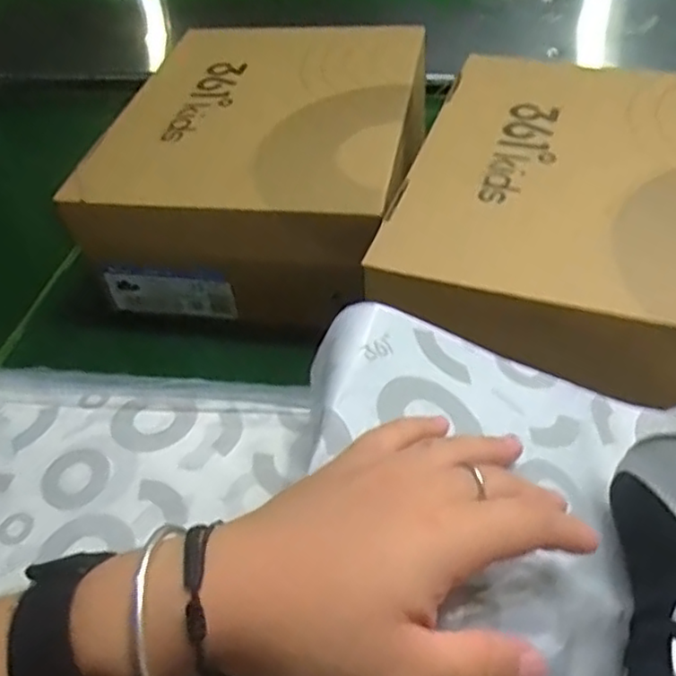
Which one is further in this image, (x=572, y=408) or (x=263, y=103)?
(x=263, y=103)

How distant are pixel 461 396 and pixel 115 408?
20.6 centimetres

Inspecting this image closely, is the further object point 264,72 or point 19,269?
point 19,269

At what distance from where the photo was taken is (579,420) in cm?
31.7

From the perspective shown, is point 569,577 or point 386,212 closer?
point 569,577

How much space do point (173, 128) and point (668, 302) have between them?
0.36 metres

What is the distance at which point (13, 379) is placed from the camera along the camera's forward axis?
0.41 meters

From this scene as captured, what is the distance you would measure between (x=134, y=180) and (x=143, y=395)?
16.2cm

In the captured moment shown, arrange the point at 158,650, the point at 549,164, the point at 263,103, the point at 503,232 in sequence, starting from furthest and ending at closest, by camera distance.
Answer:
the point at 263,103 → the point at 549,164 → the point at 503,232 → the point at 158,650

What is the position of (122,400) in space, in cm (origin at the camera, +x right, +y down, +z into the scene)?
(-12.8, 3.7, 39.3)

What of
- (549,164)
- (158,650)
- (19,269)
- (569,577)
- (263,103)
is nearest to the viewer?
(158,650)

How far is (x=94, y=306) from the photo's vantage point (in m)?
0.53

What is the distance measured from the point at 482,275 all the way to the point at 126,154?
273 mm

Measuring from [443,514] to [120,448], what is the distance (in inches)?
8.76

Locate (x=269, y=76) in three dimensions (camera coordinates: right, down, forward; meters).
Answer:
(-0.057, -0.216, 0.548)

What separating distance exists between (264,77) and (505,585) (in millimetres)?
450

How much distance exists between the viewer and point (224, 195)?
0.46 m

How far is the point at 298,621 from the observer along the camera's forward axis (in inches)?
7.23

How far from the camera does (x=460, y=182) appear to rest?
17.12 inches

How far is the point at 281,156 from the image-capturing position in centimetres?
48.2

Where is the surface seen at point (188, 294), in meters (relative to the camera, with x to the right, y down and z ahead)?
(-0.115, -0.033, 0.511)

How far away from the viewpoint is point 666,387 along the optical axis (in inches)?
14.01

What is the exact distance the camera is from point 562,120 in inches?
18.76
